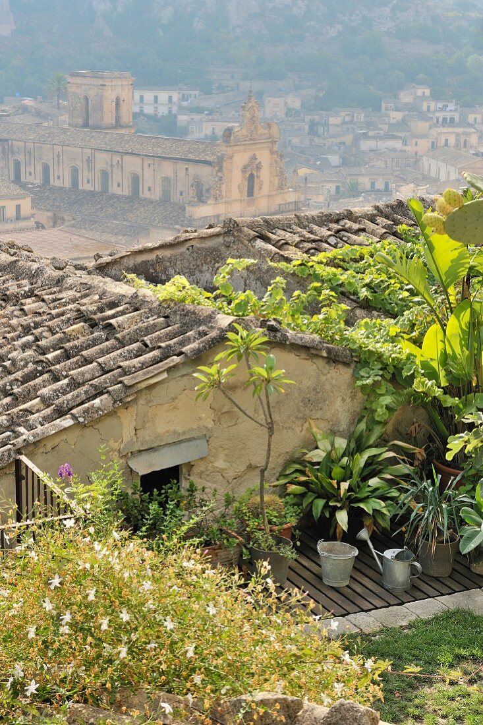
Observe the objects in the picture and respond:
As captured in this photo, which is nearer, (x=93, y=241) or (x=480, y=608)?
(x=480, y=608)

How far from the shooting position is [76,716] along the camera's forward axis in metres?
2.85

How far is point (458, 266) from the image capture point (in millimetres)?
6699

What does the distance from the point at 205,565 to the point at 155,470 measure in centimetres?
265

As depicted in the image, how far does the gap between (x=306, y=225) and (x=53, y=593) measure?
22.3 ft

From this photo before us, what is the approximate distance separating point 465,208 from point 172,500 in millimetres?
2723

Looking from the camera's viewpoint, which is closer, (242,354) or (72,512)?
(72,512)

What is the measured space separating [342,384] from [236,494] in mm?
1152

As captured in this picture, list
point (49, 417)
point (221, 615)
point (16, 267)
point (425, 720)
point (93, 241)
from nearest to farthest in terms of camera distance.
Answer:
point (221, 615)
point (425, 720)
point (49, 417)
point (16, 267)
point (93, 241)

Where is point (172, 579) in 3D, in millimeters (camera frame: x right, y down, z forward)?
(-252, 797, 3275)

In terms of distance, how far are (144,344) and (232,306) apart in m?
0.70

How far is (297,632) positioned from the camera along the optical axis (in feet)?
11.2

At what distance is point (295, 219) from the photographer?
938 cm

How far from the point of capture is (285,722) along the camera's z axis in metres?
2.87

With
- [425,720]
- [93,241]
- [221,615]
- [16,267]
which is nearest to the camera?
[221,615]

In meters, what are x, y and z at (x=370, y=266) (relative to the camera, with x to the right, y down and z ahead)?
(1.18, -0.88, 8.15)

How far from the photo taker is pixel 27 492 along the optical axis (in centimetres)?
534

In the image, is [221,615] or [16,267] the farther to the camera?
[16,267]

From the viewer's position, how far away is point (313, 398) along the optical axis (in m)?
6.59

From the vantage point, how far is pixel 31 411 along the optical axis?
18.7 ft

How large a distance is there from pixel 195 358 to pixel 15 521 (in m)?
1.85

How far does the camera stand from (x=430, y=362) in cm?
677

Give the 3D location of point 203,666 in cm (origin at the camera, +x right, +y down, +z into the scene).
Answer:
(-13, 103, 301)
